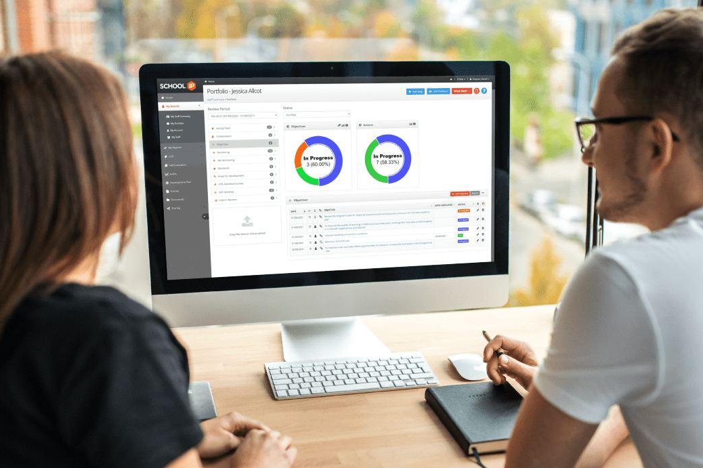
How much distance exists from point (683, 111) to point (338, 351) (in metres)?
0.75

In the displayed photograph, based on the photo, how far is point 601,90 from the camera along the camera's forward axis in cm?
103

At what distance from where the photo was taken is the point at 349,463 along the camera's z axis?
101 centimetres

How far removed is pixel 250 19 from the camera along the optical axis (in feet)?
8.50

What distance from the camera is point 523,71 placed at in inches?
112

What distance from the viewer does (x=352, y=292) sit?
4.53 ft

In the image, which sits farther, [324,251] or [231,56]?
[231,56]

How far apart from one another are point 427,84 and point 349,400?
1.92 ft

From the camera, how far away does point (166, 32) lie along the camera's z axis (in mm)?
2558

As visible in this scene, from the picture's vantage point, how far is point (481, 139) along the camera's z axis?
1.38m

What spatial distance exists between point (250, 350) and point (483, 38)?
71.1 inches

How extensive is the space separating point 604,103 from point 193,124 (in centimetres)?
68

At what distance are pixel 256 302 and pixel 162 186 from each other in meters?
0.27

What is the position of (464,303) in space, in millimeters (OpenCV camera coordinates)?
(223, 138, 1431)

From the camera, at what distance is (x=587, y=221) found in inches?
60.8

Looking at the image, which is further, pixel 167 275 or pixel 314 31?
pixel 314 31

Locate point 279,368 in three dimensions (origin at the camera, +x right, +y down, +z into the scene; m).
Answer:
(-0.13, 0.24, 1.31)

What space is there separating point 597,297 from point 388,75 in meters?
0.64

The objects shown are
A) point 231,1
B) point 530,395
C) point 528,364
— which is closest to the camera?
point 530,395

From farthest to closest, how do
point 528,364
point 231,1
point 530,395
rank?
1. point 231,1
2. point 528,364
3. point 530,395

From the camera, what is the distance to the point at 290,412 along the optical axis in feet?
3.84

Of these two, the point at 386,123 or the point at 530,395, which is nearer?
the point at 530,395

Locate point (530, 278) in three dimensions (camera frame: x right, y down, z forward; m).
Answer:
(0.71, 0.18, 2.89)
